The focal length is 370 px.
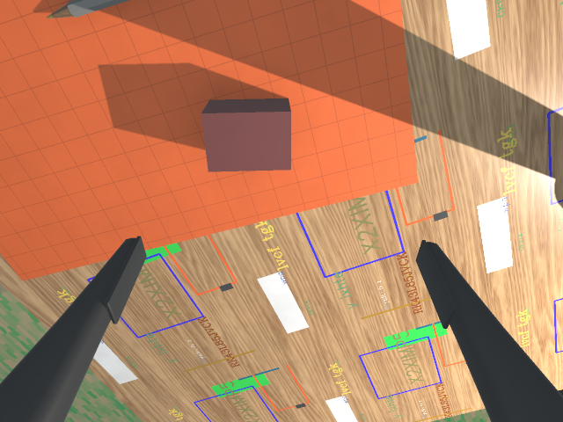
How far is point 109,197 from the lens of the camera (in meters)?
0.336

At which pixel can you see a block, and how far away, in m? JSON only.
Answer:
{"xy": [247, 134], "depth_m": 0.267}

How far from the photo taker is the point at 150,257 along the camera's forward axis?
371 mm

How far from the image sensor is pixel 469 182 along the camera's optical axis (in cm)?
33.9

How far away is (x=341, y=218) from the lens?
35.5 centimetres

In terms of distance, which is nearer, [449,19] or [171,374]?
[449,19]

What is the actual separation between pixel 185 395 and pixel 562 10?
0.558 meters

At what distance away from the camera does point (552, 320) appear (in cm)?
43.2

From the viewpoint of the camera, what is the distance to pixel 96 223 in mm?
349

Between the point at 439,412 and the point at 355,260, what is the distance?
0.309 m

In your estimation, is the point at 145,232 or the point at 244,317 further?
the point at 244,317

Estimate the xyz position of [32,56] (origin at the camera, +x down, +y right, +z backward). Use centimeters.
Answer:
(-11.7, -18.8, -27.6)

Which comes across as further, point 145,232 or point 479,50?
point 145,232

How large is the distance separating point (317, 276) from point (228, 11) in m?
0.259

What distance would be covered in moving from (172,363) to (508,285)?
15.84 inches

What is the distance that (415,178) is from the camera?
0.335 m

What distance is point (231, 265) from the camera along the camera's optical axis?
0.380 metres

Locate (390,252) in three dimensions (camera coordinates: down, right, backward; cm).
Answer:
(4.3, 11.2, -37.7)
